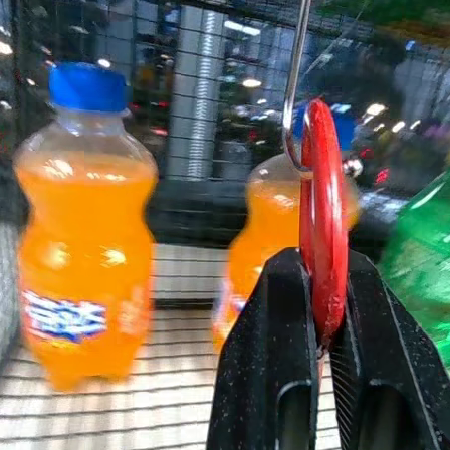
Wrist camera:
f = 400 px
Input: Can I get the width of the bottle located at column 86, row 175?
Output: 2.3 inches
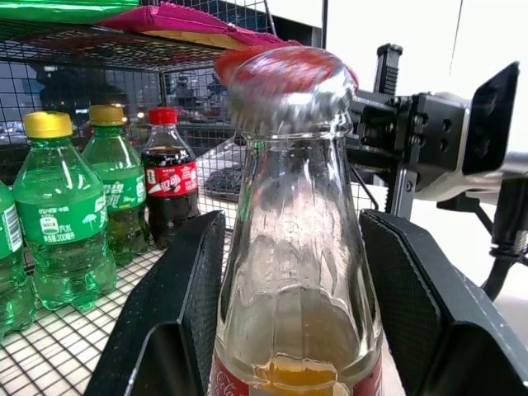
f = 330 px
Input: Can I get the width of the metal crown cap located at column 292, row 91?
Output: 1.3 inches
